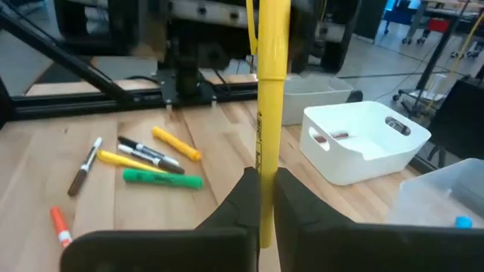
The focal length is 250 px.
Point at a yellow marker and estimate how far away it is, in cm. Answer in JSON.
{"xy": [192, 153], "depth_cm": 42.3}
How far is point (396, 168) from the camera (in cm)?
43.6
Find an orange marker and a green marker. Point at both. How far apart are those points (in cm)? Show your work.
Orange marker: at (56, 214), depth ≈ 30.5 cm
Green marker: at (133, 174), depth ≈ 36.7 cm
Difference across the image ≈ 8.2 cm
Depth difference = 36.7 - 30.5 = 6.2 cm
Total distance = √(difference across the image² + depth difference²) = √(8.2² + 6.2²) = 10.3 cm
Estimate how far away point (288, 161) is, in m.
0.45
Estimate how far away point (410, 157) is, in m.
0.43
